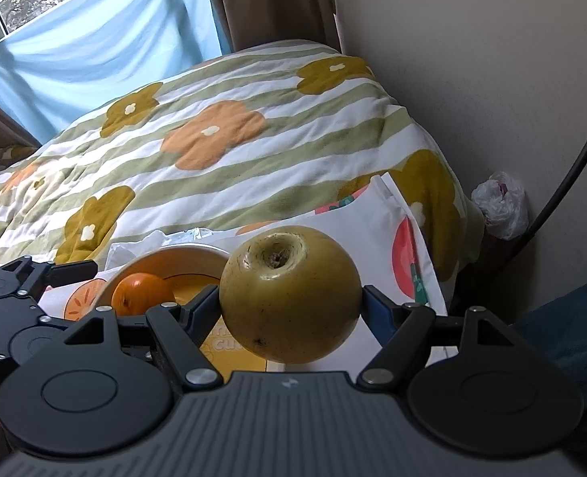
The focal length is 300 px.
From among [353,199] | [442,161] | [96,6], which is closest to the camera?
[353,199]

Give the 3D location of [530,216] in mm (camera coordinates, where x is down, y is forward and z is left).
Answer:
(-39, 538, -555)

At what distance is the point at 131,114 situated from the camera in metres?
0.892

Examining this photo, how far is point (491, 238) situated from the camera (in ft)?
1.931

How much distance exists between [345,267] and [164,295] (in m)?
0.174

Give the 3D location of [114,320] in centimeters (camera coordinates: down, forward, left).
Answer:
(2.6, 7.6, 5.4)

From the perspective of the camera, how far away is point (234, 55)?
96.4 centimetres

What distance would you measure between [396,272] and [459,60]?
0.650 metres

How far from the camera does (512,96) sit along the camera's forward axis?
0.461 metres

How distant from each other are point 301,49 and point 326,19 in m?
0.267

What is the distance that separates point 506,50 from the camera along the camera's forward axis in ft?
1.328

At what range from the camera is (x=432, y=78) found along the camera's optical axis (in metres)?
0.701

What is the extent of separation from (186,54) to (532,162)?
1457 mm

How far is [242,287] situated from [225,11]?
1313 millimetres

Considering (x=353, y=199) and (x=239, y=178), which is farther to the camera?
(x=239, y=178)

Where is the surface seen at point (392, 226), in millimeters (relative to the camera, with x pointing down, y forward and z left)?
(-10, 256, -88)

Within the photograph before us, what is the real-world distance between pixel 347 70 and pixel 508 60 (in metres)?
0.471

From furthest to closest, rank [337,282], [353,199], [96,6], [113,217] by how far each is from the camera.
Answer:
[96,6]
[113,217]
[353,199]
[337,282]

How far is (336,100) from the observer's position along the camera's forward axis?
689 millimetres

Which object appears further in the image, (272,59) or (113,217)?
(272,59)

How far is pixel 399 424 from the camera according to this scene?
0.145 ft

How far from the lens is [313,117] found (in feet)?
2.250

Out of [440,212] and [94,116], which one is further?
[94,116]
